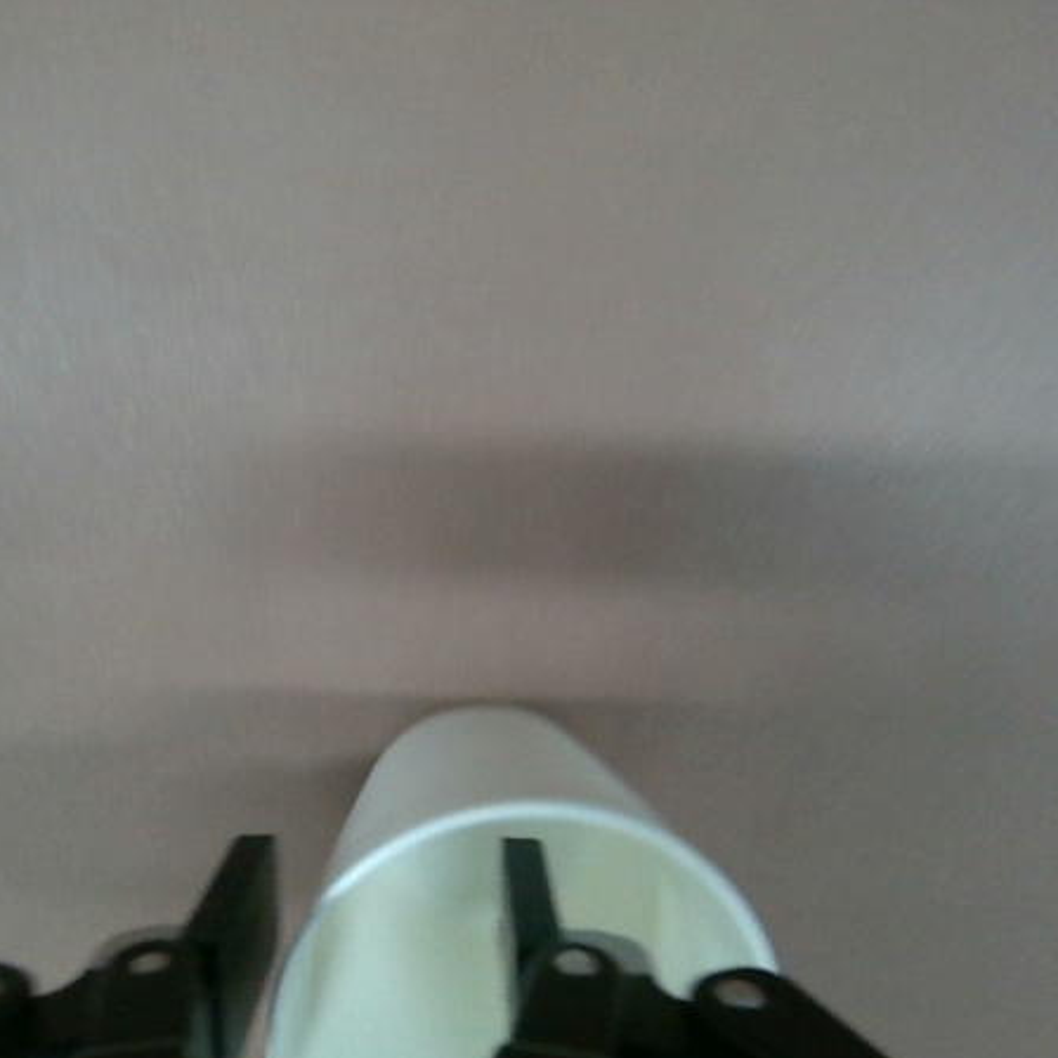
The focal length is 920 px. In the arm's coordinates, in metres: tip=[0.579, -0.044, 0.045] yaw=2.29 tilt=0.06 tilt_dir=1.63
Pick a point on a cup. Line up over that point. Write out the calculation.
Cup: at (390, 1023)
Spot straight below the gripper: (388, 812)
Gap right in the picture ≈ 0.001 m
Gap up in the picture ≈ -0.023 m
Picture right, in the arm's axes = (cos(yaw), sin(yaw)) = (cos(2.29), sin(2.29)) = (-0.659, 0.752)
Picture up, in the arm's axes = (-sin(yaw), cos(yaw)) = (-0.752, -0.659)
Move = gap right × picture right + gap up × picture up = 0.001 × (-0.659, 0.752) + (-0.023) × (-0.752, -0.659) = (0.017, 0.016) m
New position = tip + move = (0.579, -0.044) + (0.017, 0.016) = (0.596, -0.028) m
Distance to move = √(0.017² + 0.016²) = 0.023 m
Already lined up (within 0.02 m)? 0.023 ≥ 0.02, so no
